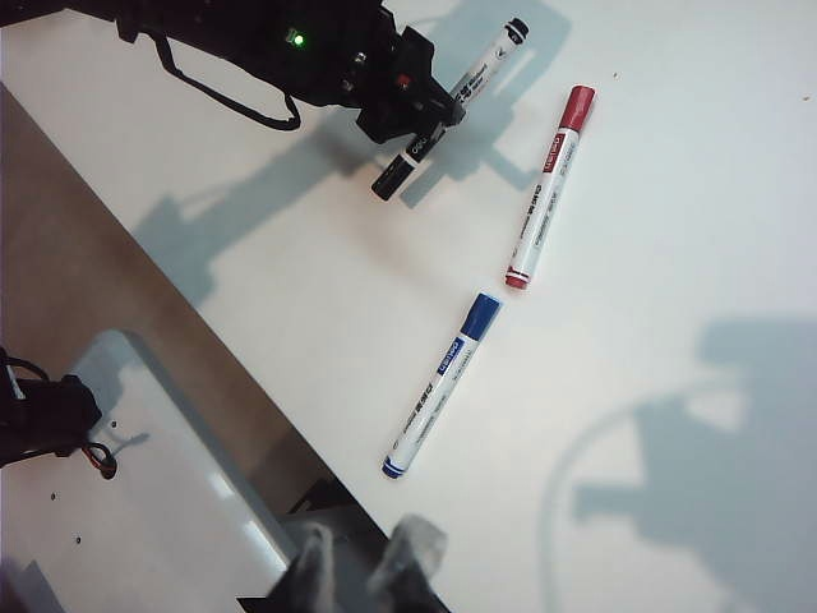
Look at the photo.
Sliding the camera sideways to centre the red-ended white marker at (559, 156), which way should it move, right or left?
[a] right [b] left
-> a
If a scanner read this picture from top to bottom, which of the blue marker at (441, 386) or the black-ended marker at (475, 79) would get scanned first?
[a] the blue marker [b] the black-ended marker
-> b
